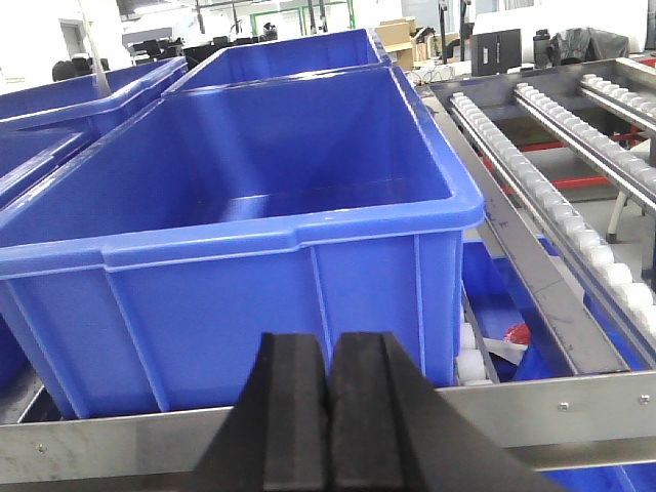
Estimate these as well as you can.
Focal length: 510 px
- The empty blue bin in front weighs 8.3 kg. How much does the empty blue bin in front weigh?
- The empty blue bin in front weighs 8.3 kg.
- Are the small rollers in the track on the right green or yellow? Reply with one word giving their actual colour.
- White
- depth from camera for the steel rail @ (574, 405)
- approx. 384 mm
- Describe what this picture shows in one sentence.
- An empty blue plastic bin sits on a metal frame beside tracks of small white rollers, with more blue bins behind it and dark gripper fingers at the bottom edge.
